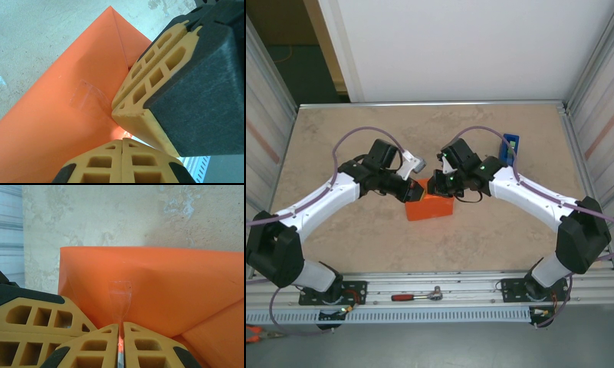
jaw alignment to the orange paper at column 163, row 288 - 21 mm right, then 32 mm up.
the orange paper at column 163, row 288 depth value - 77 mm.
